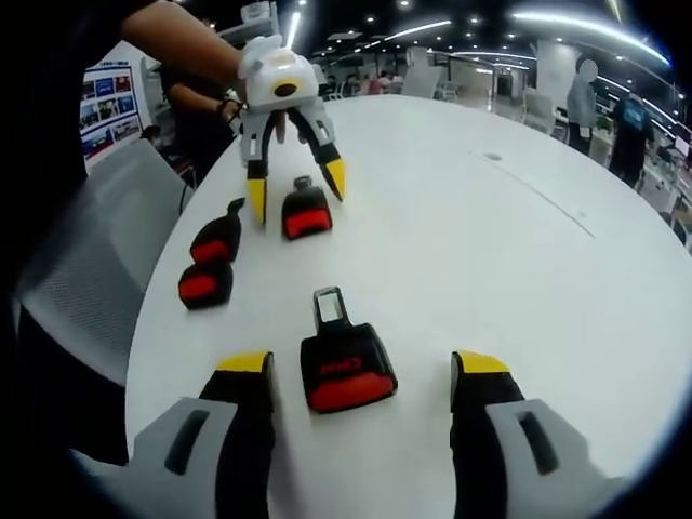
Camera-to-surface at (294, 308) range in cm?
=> Approximately 17.8 cm.
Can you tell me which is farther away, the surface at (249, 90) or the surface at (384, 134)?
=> The surface at (384, 134).
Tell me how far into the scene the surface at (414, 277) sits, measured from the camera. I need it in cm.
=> Approximately 18.8 cm.
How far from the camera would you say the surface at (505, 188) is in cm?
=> Approximately 28.8 cm.
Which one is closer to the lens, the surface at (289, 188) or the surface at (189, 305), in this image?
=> The surface at (189, 305).
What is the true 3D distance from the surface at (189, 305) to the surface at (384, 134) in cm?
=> Approximately 56.9 cm.
